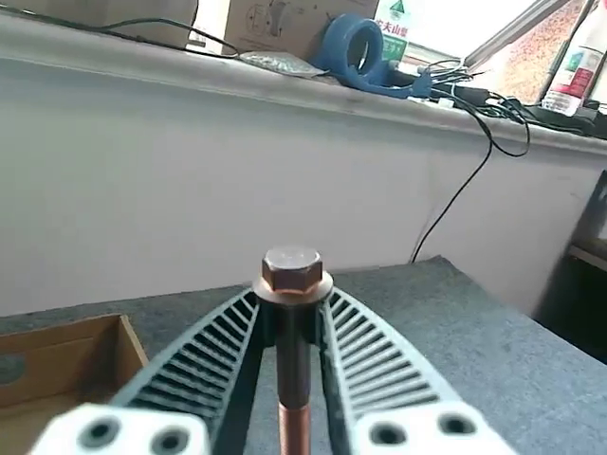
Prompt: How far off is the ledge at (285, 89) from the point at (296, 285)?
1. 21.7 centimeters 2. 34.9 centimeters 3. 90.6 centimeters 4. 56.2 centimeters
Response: 2

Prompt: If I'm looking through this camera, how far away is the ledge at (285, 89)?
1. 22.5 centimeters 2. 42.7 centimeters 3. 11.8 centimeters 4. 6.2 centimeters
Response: 2

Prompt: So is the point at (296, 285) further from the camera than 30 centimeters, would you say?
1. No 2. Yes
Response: 1

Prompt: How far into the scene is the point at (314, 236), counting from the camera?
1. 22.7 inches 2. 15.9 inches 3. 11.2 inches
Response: 1

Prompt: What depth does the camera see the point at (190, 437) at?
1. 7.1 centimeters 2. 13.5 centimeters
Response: 1

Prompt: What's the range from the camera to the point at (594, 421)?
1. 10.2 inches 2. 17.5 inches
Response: 2

